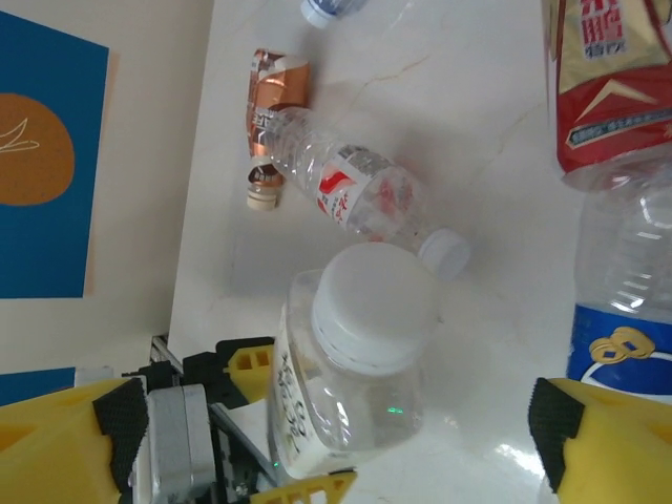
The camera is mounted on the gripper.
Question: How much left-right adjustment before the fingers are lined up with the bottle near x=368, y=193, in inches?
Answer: 0.8 to the right

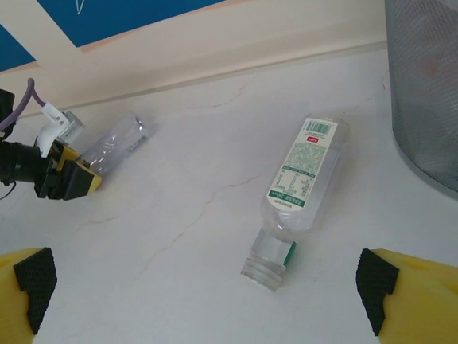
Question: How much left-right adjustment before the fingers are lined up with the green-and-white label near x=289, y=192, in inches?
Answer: 3.5 to the right

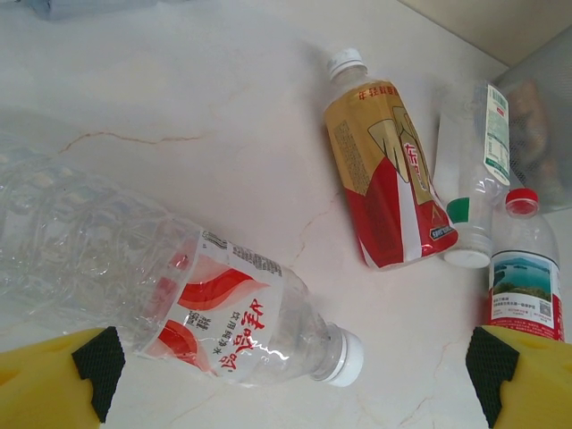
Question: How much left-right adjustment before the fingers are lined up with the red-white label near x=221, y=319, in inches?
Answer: 1.2 to the left

